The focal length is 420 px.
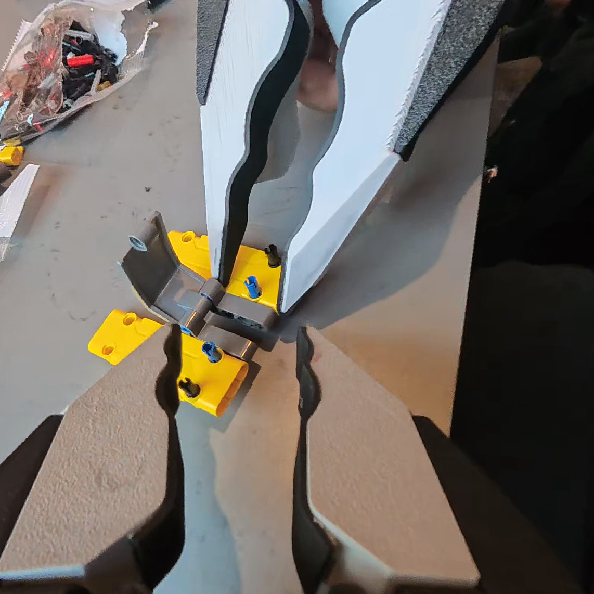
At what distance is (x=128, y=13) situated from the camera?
0.930ft

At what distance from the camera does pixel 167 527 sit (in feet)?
0.207

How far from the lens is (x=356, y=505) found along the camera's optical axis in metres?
0.070

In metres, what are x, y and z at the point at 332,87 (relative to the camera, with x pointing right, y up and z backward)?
(0.012, 0.084, -0.197)

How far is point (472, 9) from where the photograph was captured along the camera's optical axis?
0.433 feet

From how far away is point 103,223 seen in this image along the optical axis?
0.723ft

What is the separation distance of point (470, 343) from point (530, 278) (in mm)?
60

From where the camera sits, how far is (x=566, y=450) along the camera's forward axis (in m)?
0.240

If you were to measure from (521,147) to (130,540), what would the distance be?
32.72 inches

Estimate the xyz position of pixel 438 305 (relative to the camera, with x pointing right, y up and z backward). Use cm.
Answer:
(5.6, -0.6, -18.2)

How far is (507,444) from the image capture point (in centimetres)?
24.9

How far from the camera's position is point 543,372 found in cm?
26.2

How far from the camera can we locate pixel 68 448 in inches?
2.93

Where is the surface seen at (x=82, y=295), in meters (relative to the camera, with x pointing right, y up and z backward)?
(-0.106, -0.001, -0.196)
